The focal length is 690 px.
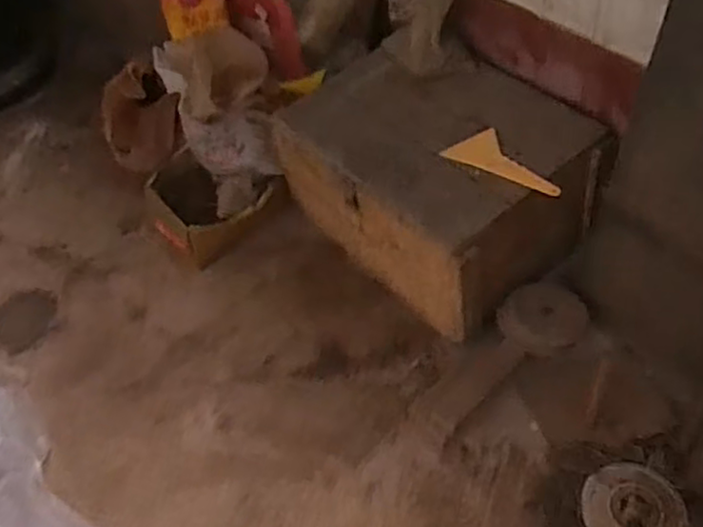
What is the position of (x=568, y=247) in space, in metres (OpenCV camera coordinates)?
(0.404, -0.029, 1.280)

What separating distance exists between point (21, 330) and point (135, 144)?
1.601ft

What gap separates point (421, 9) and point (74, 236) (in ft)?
3.079

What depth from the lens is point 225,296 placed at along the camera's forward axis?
1.457 meters

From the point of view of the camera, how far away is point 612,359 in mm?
1206

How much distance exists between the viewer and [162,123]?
164.9 cm

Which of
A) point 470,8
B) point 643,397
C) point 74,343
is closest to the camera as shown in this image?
point 643,397

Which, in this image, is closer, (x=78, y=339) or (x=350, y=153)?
(x=350, y=153)

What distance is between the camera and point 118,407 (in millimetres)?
1330

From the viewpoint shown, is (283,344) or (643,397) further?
(283,344)

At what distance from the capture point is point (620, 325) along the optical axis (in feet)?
3.919

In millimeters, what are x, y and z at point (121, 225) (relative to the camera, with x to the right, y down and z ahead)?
(-530, -87, 1611)

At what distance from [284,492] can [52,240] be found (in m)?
0.856

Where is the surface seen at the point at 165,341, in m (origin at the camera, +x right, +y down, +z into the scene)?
(-0.379, 0.160, 1.426)

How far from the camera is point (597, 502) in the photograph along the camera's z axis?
3.522ft

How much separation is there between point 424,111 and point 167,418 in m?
0.753

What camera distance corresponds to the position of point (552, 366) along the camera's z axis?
4.151ft

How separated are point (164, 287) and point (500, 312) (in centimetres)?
71.7

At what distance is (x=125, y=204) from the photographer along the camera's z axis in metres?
1.619

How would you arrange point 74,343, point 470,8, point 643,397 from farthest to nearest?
point 74,343, point 470,8, point 643,397

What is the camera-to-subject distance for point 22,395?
1.371 meters

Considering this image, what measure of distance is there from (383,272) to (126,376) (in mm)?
551

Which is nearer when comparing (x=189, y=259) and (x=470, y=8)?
(x=470, y=8)
